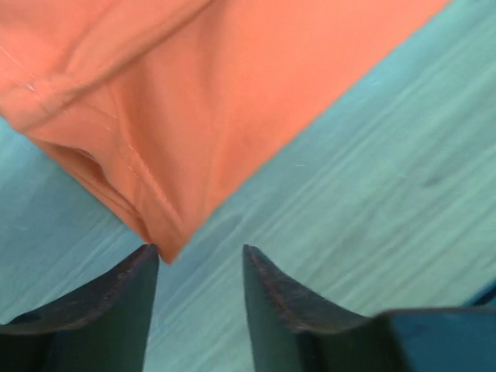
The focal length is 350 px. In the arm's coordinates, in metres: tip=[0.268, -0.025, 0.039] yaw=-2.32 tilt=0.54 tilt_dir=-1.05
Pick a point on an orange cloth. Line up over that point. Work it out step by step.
Orange cloth: at (194, 111)
Where the gripper would land: (192, 230)
Gap right in the picture ≈ 0.003 m
Gap up in the picture ≈ 0.056 m
Picture right, in the arm's axes = (cos(yaw), sin(yaw)) = (cos(-2.32), sin(-2.32)) = (-0.681, -0.732)
Picture up, in the arm's axes = (-sin(yaw), cos(yaw)) = (0.732, -0.681)
Move = gap right × picture right + gap up × picture up = 0.003 × (-0.681, -0.732) + 0.056 × (0.732, -0.681) = (0.039, -0.040) m
Target = tip + move = (0.268, -0.025) + (0.039, -0.040) = (0.307, -0.065) m
Distance to move = √(0.039² + (-0.040)²) = 0.056 m
Lined up to begin with (within 0.02 m)? 0.056 ≥ 0.02, so no
